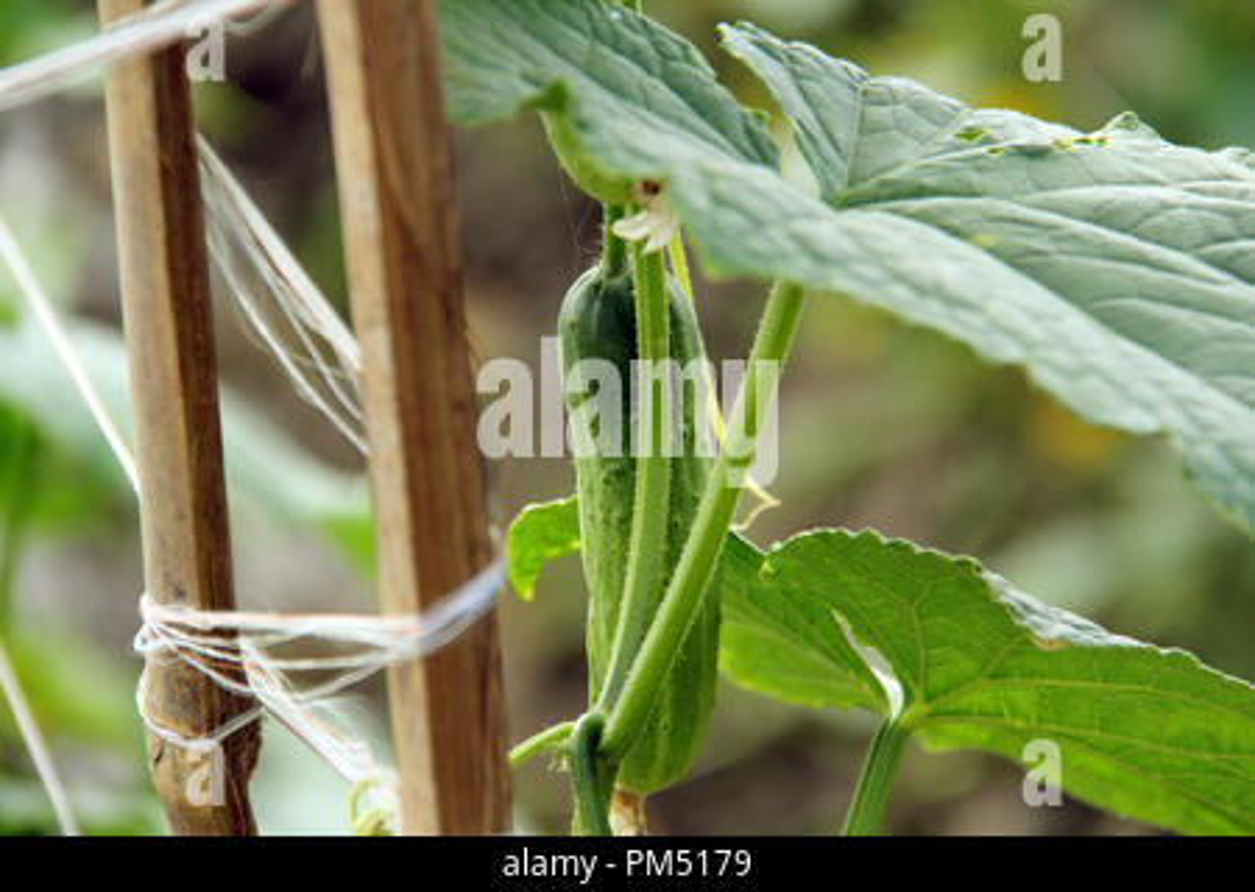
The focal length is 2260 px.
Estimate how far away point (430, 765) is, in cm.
42.7
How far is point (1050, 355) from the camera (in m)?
0.430
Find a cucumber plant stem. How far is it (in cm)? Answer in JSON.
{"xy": [706, 528], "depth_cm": 48.8}
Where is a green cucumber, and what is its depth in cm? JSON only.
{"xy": [614, 514], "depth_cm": 51.9}
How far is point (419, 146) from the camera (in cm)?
41.2
